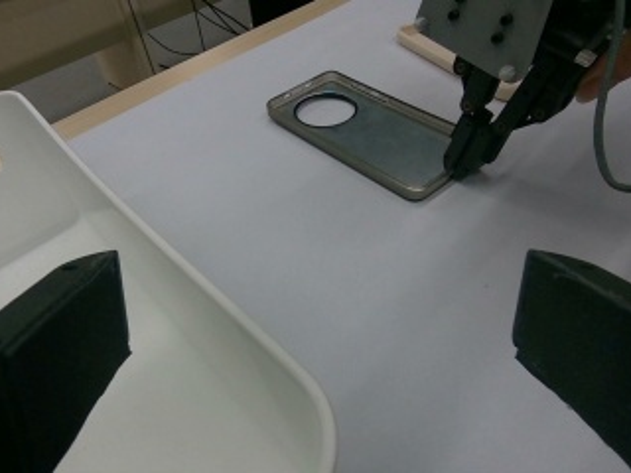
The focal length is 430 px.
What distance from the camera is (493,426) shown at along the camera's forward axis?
18.0 cm

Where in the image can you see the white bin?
(192, 296)

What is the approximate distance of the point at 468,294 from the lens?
228 millimetres

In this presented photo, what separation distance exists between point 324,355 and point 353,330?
2.0 cm

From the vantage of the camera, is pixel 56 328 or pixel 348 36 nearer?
pixel 56 328

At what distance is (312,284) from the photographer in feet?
0.783

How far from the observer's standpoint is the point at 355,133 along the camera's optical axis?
1.125ft

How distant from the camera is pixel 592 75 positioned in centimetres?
22.3

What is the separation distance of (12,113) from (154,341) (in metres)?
0.158

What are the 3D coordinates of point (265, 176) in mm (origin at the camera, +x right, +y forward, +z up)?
(-37, 313, 44)

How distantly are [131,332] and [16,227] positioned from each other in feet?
0.379

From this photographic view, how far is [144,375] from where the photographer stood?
0.687 ft

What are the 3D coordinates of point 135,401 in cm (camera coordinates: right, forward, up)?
(-8.7, 20.0, -8.0)

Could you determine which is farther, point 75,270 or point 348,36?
point 348,36

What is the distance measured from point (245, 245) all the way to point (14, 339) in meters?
0.206

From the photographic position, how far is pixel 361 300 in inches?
9.01

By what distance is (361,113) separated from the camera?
1.191ft
